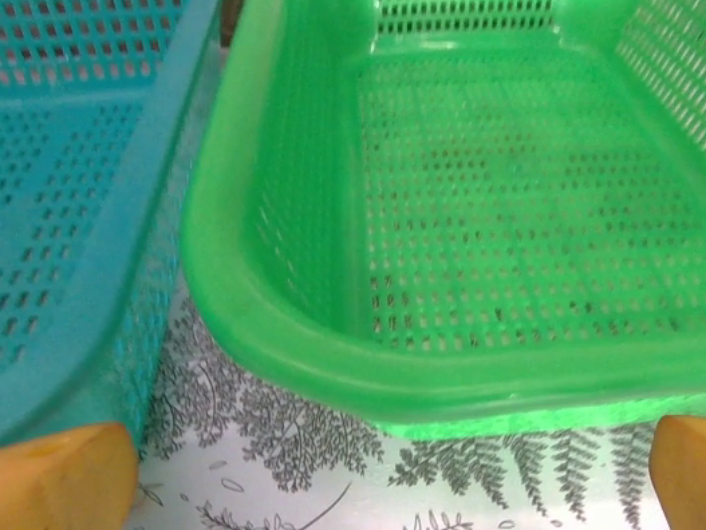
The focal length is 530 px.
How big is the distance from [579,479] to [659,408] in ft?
0.130

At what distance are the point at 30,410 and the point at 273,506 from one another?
10.9 cm

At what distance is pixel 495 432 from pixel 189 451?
111 millimetres

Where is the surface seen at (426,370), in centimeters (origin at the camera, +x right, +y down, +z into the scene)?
(1.4, 2.0, 10.1)

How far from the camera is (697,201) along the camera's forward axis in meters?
0.260

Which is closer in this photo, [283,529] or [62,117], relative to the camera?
[283,529]

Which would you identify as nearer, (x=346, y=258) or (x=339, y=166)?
(x=346, y=258)

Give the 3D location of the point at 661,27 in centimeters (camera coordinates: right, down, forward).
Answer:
(19.8, -15.3, 31.7)

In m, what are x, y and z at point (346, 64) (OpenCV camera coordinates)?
(-0.005, -0.142, 0.366)

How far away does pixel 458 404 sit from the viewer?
3.85 inches

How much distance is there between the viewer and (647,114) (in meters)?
0.313

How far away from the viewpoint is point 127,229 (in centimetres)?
12.3

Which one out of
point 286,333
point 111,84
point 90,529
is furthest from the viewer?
point 111,84

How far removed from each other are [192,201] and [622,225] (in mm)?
212

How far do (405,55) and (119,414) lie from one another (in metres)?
0.316

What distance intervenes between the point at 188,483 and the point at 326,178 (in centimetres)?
14.6

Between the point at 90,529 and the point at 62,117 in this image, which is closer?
the point at 90,529

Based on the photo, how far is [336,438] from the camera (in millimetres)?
196

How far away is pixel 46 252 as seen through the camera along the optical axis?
273 millimetres

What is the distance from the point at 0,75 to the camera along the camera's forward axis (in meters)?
0.367

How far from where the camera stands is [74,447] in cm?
8.3

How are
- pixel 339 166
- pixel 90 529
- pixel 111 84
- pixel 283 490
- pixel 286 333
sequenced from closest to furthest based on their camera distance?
pixel 90 529
pixel 286 333
pixel 283 490
pixel 339 166
pixel 111 84

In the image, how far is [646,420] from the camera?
0.182 meters
